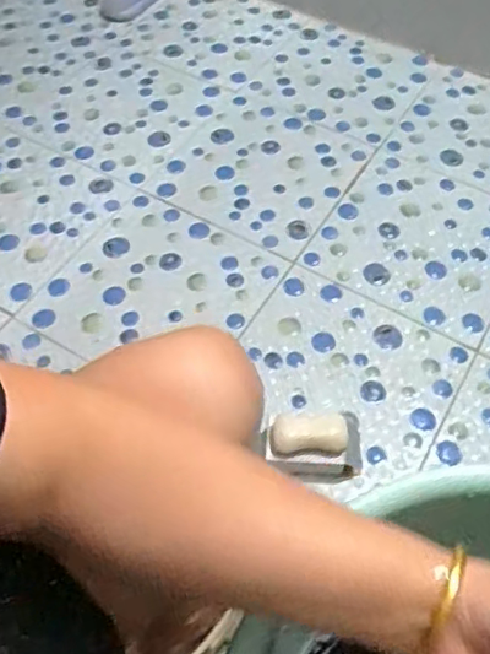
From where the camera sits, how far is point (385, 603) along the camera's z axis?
0.329 meters

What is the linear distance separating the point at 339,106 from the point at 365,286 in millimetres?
421

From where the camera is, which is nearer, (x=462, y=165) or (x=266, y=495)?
(x=266, y=495)

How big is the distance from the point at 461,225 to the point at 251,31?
0.657 metres

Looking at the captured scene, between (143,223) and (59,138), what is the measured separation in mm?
264

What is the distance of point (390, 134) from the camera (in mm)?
1205

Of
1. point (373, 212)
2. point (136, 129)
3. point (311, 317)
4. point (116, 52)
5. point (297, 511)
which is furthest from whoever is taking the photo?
point (116, 52)

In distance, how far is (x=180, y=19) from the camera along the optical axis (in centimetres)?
144.9

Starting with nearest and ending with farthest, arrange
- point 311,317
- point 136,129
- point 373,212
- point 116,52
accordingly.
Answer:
point 311,317 → point 373,212 → point 136,129 → point 116,52

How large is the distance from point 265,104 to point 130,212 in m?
0.360

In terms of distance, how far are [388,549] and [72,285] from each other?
31.73 inches

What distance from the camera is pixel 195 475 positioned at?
0.336 metres

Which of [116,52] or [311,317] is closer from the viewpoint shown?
[311,317]

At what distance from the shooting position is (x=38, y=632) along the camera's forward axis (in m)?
0.370

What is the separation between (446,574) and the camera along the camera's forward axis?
0.336 metres

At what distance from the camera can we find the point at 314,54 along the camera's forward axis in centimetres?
134.9

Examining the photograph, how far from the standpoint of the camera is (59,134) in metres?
1.240

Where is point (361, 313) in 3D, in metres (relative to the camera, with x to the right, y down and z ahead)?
(0.168, -0.020, 0.995)

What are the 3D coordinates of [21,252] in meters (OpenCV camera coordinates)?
(-0.347, -0.118, 1.097)

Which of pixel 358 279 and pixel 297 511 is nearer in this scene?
pixel 297 511

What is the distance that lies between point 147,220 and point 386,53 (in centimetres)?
61.4

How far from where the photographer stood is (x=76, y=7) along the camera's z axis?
142.2 centimetres

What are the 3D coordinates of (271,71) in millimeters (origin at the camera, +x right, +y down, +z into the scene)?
(51, -497, 1326)
